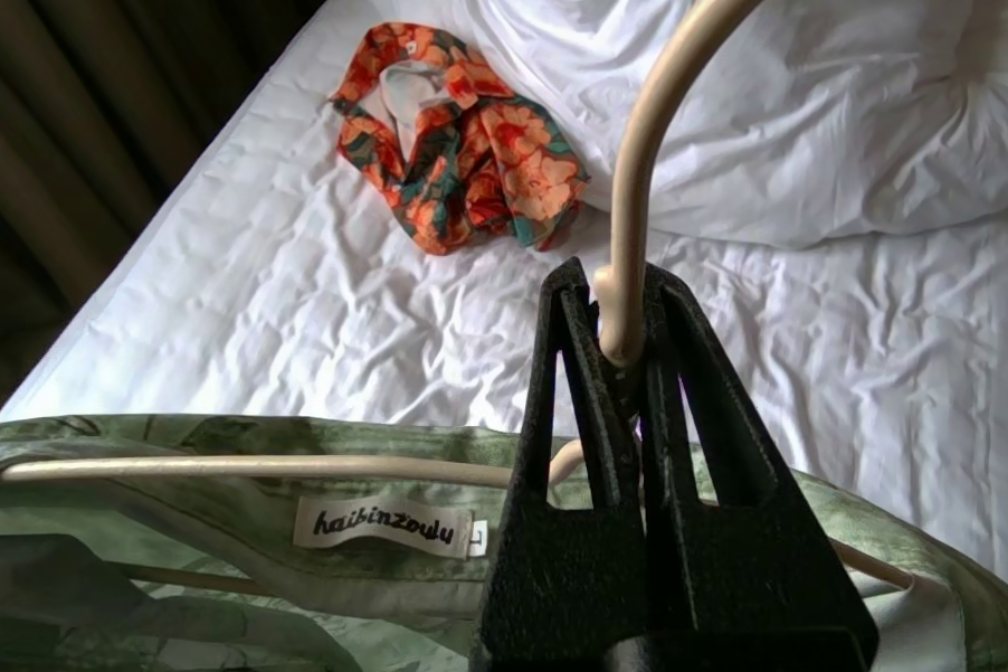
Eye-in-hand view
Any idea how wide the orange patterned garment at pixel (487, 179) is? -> About 22.9 cm across.
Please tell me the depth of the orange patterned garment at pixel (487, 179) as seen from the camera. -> 89.9 cm.
